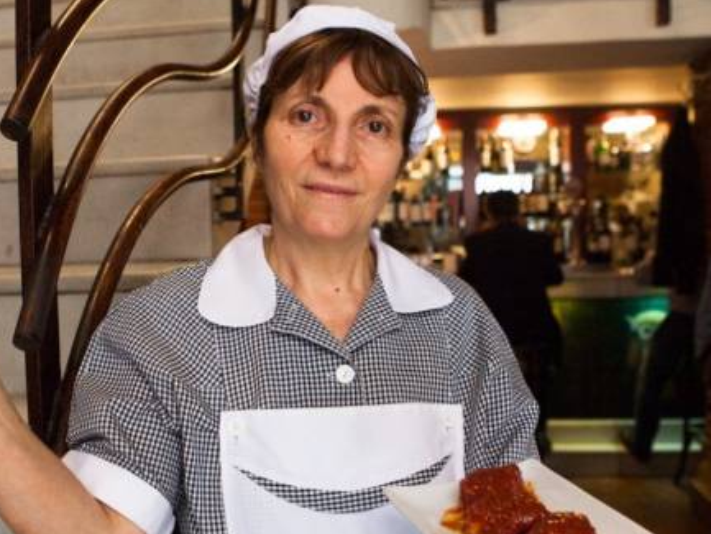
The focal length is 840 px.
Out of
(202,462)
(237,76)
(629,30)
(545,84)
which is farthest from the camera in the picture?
(545,84)

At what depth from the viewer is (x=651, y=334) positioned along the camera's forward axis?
6.20m

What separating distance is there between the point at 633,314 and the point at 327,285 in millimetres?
5346

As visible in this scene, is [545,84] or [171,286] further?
[545,84]

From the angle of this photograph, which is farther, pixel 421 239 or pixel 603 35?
pixel 421 239

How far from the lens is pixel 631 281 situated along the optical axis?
240 inches

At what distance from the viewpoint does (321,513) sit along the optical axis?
3.81ft

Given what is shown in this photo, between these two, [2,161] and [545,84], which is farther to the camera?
[545,84]

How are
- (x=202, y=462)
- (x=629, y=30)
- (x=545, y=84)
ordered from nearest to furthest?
(x=202, y=462) < (x=629, y=30) < (x=545, y=84)

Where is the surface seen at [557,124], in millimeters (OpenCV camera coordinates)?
(2004, -1411, 8374)

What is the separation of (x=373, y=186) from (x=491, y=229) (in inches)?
164

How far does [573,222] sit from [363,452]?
7.62m

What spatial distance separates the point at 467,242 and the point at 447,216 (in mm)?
2931

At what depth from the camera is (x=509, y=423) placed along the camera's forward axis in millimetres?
1367

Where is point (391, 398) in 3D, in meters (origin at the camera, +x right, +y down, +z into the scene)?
(0.05, 0.20, 1.24)

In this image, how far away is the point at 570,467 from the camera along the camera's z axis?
5.84 metres

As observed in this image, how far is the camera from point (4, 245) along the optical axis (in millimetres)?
2269

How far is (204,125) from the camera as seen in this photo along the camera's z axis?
2.68 m

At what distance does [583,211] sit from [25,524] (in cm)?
797

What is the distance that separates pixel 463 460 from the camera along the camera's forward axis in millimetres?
1311

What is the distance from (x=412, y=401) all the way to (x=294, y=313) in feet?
0.73

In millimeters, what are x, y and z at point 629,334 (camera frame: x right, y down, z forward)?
(2068, 509, 6268)

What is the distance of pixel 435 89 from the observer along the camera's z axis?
734 cm
